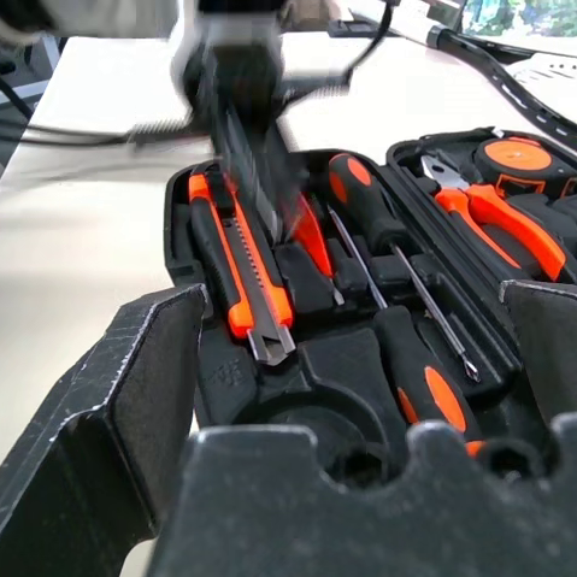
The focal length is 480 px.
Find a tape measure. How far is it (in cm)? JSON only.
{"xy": [514, 164], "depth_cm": 32.0}
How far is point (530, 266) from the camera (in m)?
0.253
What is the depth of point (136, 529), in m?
0.066
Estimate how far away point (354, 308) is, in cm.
23.6
